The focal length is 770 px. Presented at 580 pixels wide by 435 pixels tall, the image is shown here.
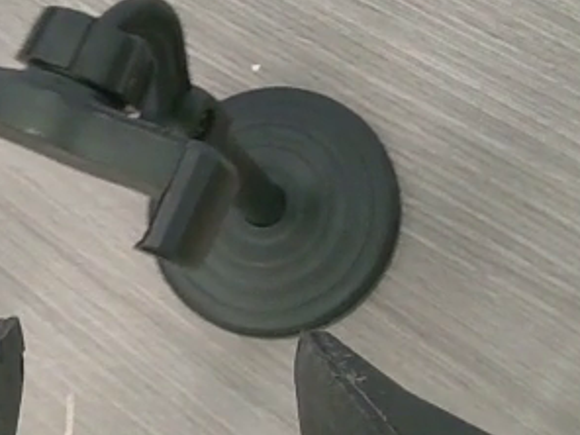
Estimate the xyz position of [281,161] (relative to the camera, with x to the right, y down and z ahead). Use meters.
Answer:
(-0.005, -0.024, 0.337)

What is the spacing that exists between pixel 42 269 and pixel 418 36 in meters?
0.21

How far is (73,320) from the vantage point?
14.04 inches

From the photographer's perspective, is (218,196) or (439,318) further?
(439,318)

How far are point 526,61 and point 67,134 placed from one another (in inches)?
10.03

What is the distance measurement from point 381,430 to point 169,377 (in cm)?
26.4

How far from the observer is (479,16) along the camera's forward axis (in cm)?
35.3

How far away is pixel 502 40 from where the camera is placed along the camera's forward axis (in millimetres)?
350

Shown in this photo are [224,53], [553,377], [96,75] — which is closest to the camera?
[96,75]

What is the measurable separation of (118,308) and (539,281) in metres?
0.18

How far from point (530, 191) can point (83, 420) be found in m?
0.22

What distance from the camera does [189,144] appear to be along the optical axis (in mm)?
140

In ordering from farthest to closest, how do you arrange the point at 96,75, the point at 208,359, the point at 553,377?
1. the point at 208,359
2. the point at 553,377
3. the point at 96,75

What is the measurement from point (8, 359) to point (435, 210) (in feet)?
0.78

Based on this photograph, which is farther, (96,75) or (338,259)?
(338,259)

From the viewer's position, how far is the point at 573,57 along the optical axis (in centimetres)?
34.4

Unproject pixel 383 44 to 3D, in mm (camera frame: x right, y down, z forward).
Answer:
(40, -77, 358)

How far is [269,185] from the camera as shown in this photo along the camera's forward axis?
310 millimetres

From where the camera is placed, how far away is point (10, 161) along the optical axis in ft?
1.24

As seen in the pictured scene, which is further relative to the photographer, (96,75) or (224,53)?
(224,53)

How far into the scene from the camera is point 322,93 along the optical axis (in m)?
0.36

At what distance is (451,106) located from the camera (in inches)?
13.70

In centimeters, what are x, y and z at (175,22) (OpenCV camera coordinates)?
(-2.7, -4.6, 18.1)
